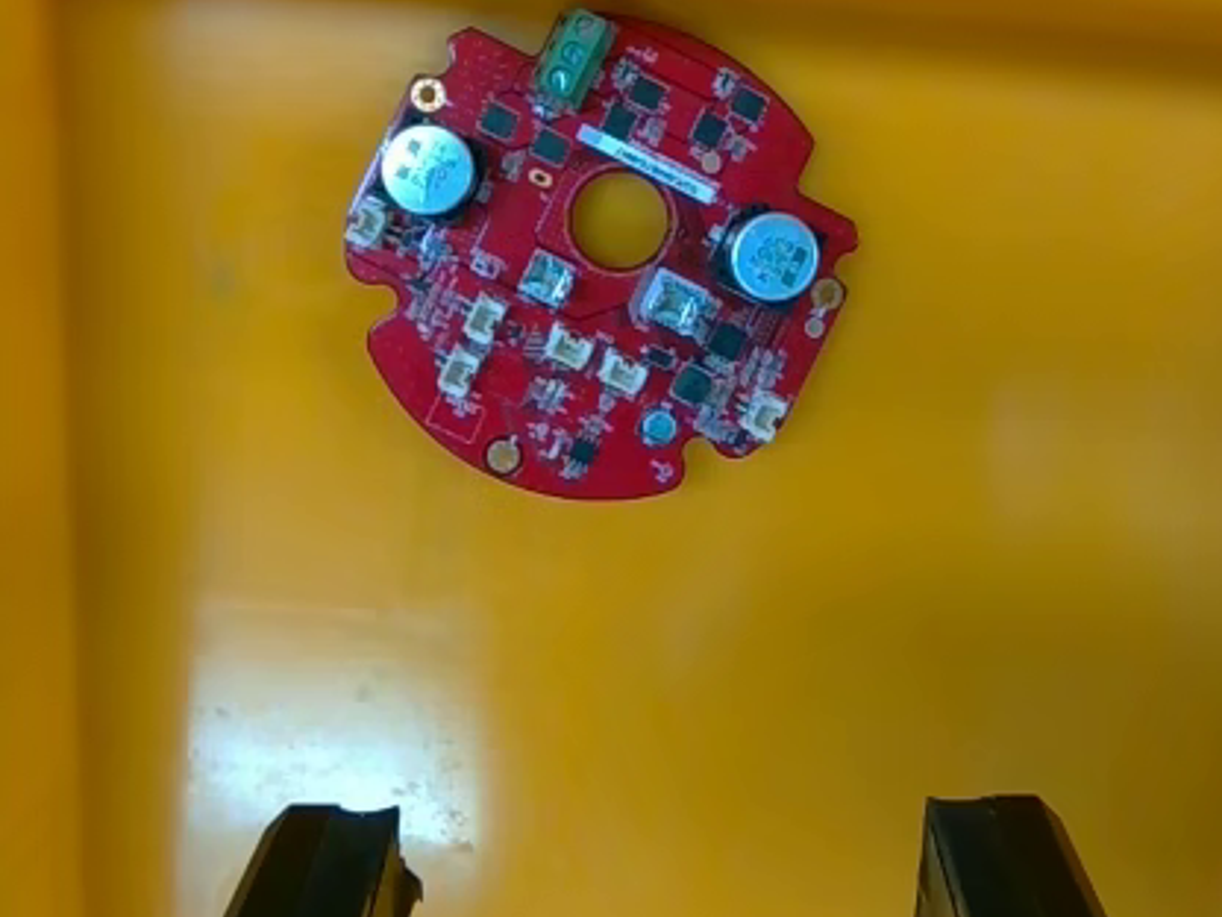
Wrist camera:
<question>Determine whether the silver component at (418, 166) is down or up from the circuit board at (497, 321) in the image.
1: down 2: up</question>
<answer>2</answer>
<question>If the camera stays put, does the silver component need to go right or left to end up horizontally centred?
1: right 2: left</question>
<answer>1</answer>
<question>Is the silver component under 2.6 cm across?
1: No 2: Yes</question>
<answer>2</answer>
